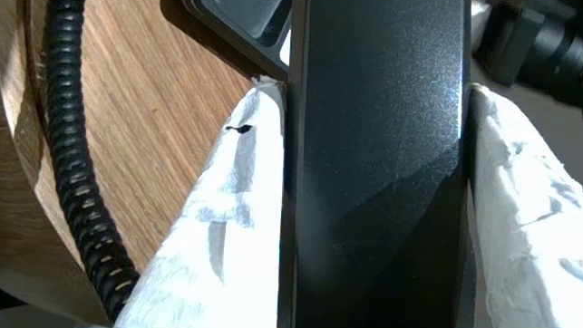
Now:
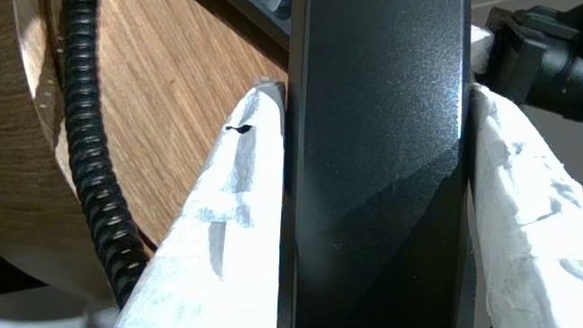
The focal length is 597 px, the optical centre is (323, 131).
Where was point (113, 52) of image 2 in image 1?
[95, 82]
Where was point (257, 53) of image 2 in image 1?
[241, 78]
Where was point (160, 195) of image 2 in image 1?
[142, 224]
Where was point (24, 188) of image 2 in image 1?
[5, 217]
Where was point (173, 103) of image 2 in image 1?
[156, 131]
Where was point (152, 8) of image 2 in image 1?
[135, 37]
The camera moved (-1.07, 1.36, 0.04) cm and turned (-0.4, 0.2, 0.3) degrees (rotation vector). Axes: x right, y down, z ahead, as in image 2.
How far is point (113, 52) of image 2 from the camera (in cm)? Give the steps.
Same point in image 1: (95, 82)
Lens distortion: small
Corrected for the turn = (95, 82) rotated by (0.4, -0.2, -0.3) degrees = (92, 79)
Disparity in y = 79 - 52 = 27 px
Pixels from centre = 79 - 131 = -52 px
Depth = (focal length * move down - pixels from centre * move ahead) / disparity = (597 * 1.36 - (-52) * 0.04) / 27 = (811.92 - (-2.08)) / 27 = 814 / 27 = 30.1 cm
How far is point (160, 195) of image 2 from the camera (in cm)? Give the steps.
Same point in image 1: (142, 224)
Lens distortion: small
Corrected for the turn = (142, 224) rotated by (0.4, -0.2, -0.3) degrees = (140, 221)
Disparity in y = 221 - 195 = 26 px
Pixels from centre = 221 - 131 = 90 px
Depth = (focal length * move down - pixels from centre * move ahead) / disparity = (597 * 1.36 - 90 * 0.04) / 26 = (811.92 - 3.6) / 26 = 808.32 / 26 = 31.1 cm
